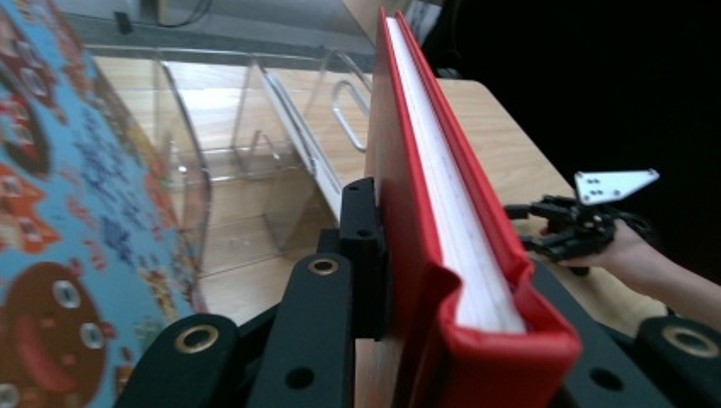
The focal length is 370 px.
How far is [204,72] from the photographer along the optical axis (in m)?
0.323

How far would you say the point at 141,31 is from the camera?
4.971 ft

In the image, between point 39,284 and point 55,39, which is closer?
point 39,284

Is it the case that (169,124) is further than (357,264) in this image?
Yes

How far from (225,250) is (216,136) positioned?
0.146 meters

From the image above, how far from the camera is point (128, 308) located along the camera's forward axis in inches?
6.10

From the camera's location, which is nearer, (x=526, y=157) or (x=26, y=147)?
(x=26, y=147)

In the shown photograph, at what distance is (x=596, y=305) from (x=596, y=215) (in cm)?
17.0

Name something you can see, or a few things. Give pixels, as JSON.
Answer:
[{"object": "clear acrylic book rack", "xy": [255, 145]}]

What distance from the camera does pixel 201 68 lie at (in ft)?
1.044

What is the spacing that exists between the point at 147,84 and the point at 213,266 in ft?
0.539

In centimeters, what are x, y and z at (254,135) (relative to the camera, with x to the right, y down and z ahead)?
(-11.6, -7.6, 40.4)

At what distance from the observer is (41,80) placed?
0.162 metres

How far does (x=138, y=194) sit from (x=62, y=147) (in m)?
0.088

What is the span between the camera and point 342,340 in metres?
0.060

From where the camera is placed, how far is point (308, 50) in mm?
2026

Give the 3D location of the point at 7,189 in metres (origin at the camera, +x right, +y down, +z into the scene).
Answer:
(-0.104, -0.004, 0.108)

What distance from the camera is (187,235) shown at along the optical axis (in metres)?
0.314
